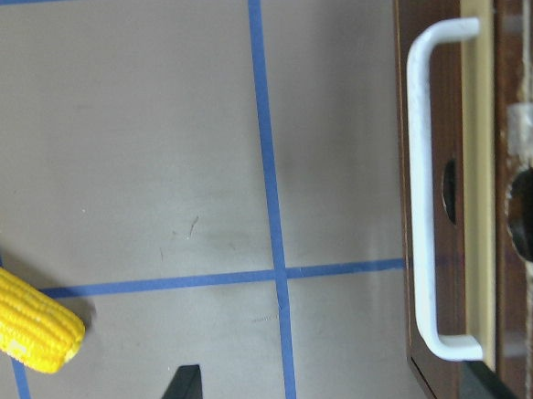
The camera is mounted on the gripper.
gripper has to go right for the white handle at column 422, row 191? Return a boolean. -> true
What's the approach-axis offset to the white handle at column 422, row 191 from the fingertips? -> 2.1 inches in the pointing direction.
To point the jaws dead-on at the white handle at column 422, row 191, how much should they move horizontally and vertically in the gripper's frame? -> Move 1.9 inches to the right and 2.6 inches up.
